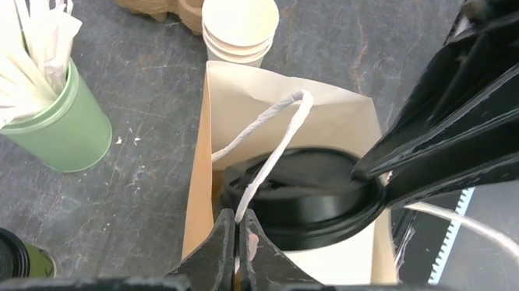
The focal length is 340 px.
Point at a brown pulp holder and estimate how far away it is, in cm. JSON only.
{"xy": [153, 1], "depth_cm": 47.3}
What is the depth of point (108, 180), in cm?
46.0
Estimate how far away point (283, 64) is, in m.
0.544
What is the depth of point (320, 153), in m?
0.188
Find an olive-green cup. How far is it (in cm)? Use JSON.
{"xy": [65, 135], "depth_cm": 37.1}
